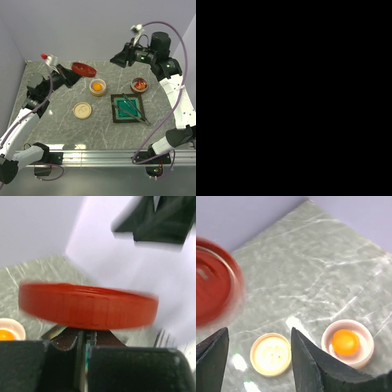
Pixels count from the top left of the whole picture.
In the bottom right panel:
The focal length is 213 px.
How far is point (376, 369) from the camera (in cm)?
49.1
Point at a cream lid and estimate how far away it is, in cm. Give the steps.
Pixel: (272, 354)
Endpoints: (270, 333), (270, 376)
Apparent span = 376 - 333 = 43 px
True span ~ 12.0 cm
Depth = focal length * true span / apparent span = 213 * 12.0 / 43 = 59.4 cm
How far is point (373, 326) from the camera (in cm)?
53.9
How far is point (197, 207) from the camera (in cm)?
70.5
